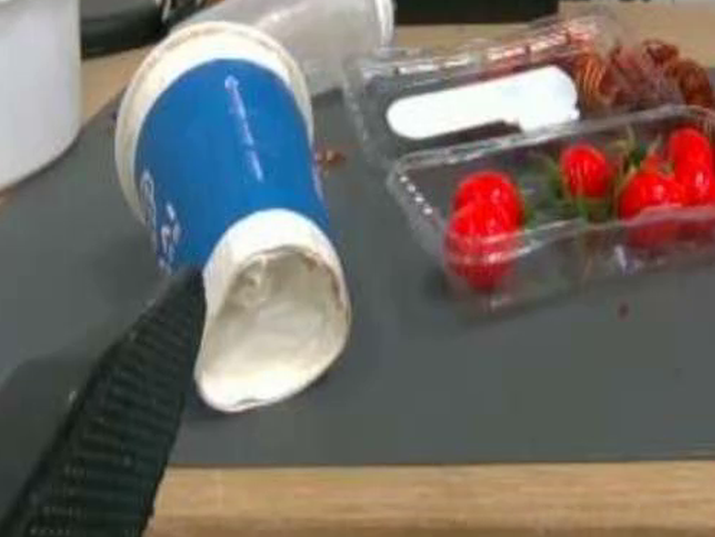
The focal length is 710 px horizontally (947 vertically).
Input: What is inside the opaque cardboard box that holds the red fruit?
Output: The container is clear plastic, not cardboard.
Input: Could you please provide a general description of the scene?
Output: A paper cup lies on its side on a dark mat over a wooden surface, with a black gripper finger beside it. To the right is an open clear plastic container holding glossy red fruit, with a white label on its lid. A translucent cup and part of a white container are visible further back.
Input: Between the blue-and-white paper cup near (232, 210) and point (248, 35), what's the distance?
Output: Looks like 9 cm.
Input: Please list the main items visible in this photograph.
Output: Paper cup, clear plastic container, red fruit, translucent cup, white container, dark mat, black gripper finger.
